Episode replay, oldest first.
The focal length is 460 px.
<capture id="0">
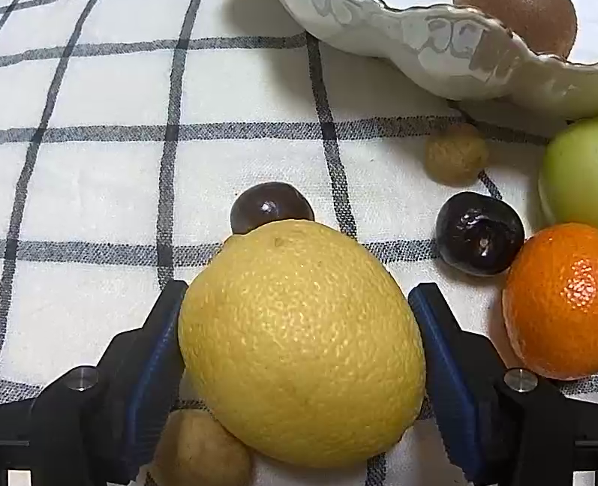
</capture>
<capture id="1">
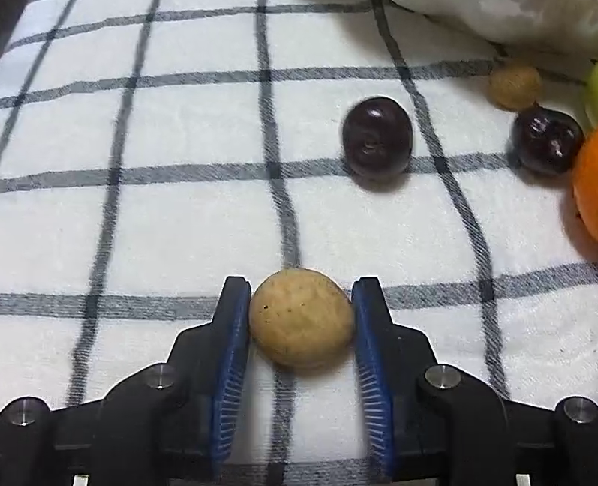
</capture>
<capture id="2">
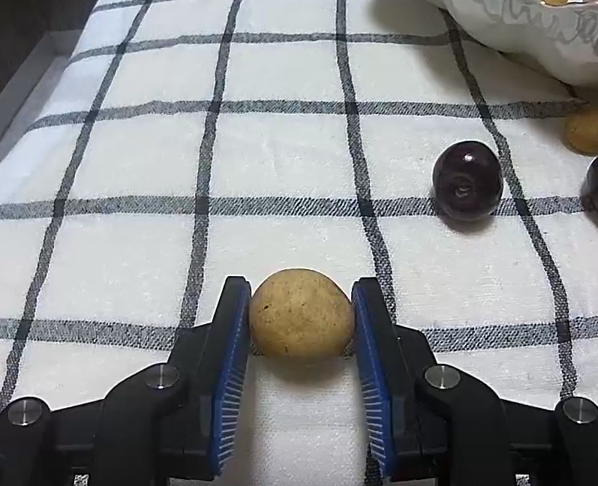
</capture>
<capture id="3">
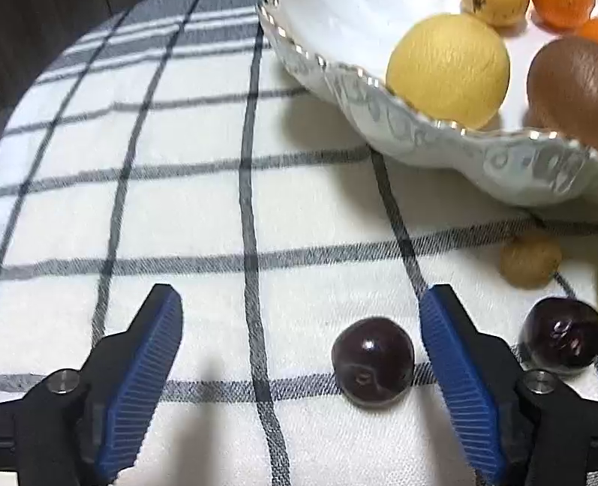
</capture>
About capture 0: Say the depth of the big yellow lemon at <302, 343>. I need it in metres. 0.087 metres
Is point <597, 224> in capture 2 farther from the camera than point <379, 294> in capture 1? Yes
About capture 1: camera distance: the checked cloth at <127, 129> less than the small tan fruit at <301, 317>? No
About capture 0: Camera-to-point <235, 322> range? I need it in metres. 0.091 metres
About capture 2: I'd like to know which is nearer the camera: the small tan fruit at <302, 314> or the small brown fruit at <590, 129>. The small tan fruit
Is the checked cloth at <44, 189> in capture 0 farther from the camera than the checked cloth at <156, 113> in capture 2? No
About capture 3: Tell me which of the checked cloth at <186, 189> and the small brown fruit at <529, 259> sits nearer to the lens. The small brown fruit
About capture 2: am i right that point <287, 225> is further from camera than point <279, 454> Yes
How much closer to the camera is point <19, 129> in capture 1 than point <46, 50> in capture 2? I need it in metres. 0.779 metres
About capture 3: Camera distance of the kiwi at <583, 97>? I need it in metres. 0.159 metres
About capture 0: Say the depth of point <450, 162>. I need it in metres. 0.157 metres
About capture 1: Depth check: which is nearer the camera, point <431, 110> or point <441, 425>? Point <441, 425>
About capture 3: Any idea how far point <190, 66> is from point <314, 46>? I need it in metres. 0.093 metres
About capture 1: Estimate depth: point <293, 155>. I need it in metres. 0.168 metres
